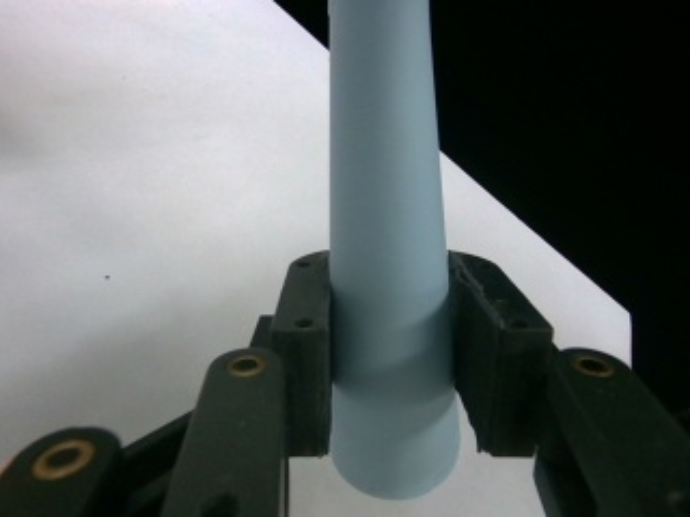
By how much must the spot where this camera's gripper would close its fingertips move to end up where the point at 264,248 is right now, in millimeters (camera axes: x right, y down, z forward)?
(-47, -12, 94)

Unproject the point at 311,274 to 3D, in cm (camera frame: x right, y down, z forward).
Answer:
(-0.7, 0.3, 9.7)

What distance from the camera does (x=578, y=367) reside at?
0.068 meters

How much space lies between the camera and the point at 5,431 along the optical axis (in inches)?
4.39

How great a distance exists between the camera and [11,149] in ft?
0.557

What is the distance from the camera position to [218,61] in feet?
1.030

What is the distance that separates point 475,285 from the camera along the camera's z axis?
8.8 cm

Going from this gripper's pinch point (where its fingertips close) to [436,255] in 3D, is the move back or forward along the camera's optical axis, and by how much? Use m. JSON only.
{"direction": "back", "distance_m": 0.022}

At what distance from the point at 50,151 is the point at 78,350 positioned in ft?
0.290

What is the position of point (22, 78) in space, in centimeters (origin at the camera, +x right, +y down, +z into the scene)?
(-13.6, -7.6, 19.8)

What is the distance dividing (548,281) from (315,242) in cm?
20.7

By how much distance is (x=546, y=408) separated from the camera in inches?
2.83

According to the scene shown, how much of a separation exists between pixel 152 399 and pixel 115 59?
19.5 centimetres

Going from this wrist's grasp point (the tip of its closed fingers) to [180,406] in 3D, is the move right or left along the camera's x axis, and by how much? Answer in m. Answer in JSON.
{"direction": "left", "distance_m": 0.060}

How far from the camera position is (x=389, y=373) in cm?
8.8

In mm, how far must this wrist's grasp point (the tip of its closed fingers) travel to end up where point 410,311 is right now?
26

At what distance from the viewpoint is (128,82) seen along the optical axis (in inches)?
9.43

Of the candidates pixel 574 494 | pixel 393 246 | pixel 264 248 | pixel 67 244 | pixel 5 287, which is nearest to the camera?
pixel 574 494

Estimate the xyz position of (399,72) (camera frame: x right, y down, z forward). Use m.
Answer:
(0.010, -0.035, 0.088)

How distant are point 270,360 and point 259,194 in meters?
0.174

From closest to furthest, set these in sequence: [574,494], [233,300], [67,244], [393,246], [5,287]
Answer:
[574,494], [393,246], [5,287], [67,244], [233,300]

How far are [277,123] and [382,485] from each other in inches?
9.77

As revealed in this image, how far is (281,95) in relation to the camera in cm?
33.0

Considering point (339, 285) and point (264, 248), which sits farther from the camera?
point (264, 248)

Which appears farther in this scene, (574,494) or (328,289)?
(328,289)

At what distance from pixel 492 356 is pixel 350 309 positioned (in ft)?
0.090

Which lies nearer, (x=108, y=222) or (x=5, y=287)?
(x=5, y=287)
